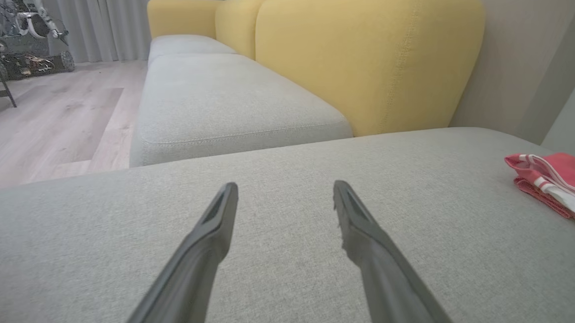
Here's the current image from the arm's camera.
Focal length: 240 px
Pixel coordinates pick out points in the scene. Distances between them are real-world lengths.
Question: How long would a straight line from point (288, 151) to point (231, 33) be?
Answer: It comes to 179.1 cm.

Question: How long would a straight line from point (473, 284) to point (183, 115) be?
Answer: It comes to 58.0 cm.

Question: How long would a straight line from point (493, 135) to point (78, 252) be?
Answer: It comes to 75.5 cm.

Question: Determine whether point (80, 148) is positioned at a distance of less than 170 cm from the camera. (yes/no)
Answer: yes

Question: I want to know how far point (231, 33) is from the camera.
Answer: 185.3 cm or so.

